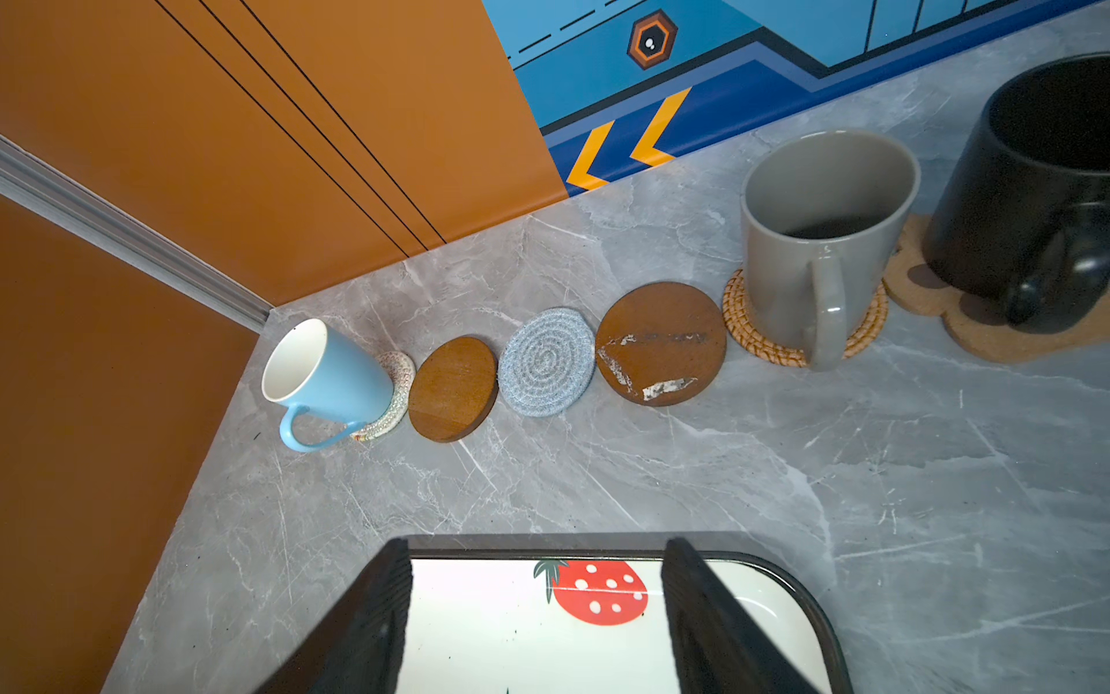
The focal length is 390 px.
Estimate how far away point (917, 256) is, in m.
0.281
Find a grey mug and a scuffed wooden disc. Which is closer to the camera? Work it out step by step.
Grey mug: at (830, 191), depth ≈ 24.5 cm
Scuffed wooden disc: at (661, 340), depth ≈ 33.1 cm
Compare the depths: 24.5 < 33.1
Answer: grey mug
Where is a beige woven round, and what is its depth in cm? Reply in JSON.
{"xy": [788, 357], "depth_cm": 28.8}
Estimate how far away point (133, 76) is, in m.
0.411
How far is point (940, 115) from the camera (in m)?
0.333
